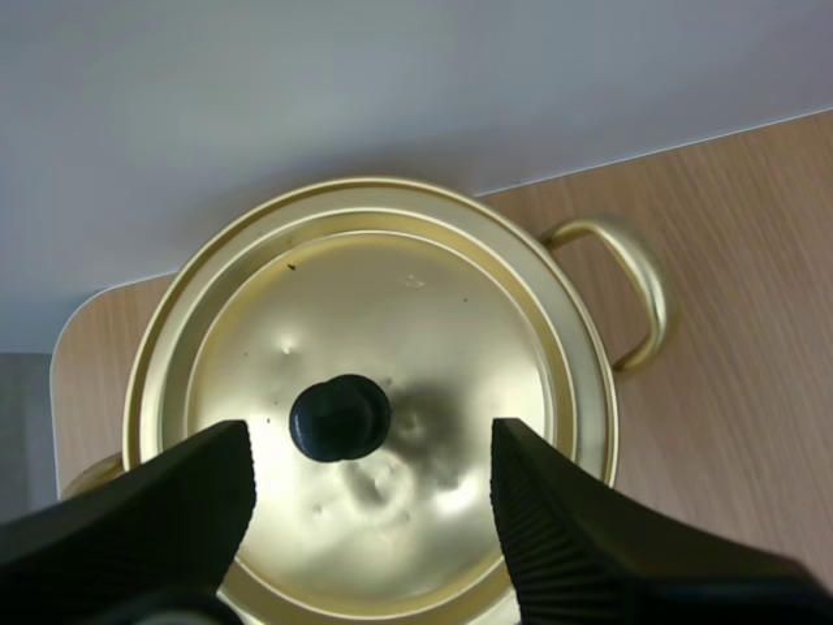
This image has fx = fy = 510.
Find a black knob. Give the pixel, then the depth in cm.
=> <342, 418>, 14.7 centimetres
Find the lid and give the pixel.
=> <391, 391>
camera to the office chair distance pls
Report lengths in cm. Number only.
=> not in this picture
